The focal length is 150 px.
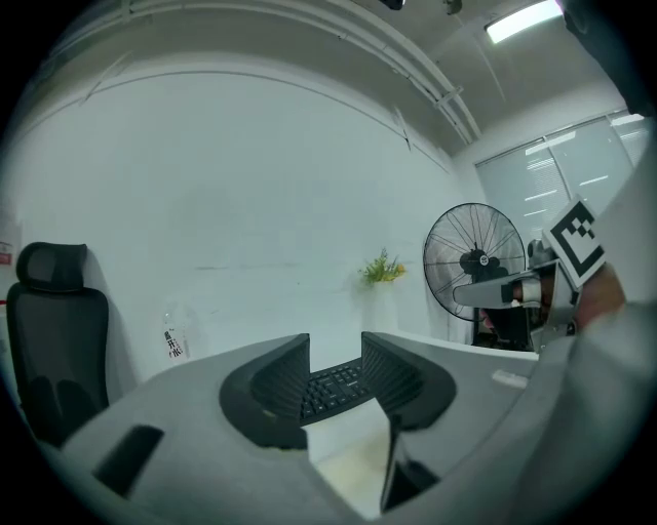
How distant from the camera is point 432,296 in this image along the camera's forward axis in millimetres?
894

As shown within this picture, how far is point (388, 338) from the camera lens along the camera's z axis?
3.75 inches

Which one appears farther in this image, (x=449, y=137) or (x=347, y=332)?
(x=449, y=137)

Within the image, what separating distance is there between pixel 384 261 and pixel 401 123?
1.45m

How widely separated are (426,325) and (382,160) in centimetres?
105.9

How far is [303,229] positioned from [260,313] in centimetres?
32.3

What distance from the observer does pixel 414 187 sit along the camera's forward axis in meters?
0.95

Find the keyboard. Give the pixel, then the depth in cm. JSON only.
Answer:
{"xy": [334, 389], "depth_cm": 27.8}

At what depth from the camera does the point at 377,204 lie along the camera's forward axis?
0.75 m

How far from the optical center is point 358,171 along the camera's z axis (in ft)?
2.35

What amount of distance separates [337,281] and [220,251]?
416 millimetres

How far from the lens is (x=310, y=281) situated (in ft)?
1.78

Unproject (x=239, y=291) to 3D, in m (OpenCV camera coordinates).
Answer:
(-0.280, 0.095, 0.430)

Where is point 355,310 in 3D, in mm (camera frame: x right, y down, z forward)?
(100, 204, 615)

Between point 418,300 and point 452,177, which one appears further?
point 452,177

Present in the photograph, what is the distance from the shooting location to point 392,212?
79.5cm

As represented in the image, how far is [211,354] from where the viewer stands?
361 mm

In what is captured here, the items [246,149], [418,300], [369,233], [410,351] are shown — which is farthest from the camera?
[418,300]
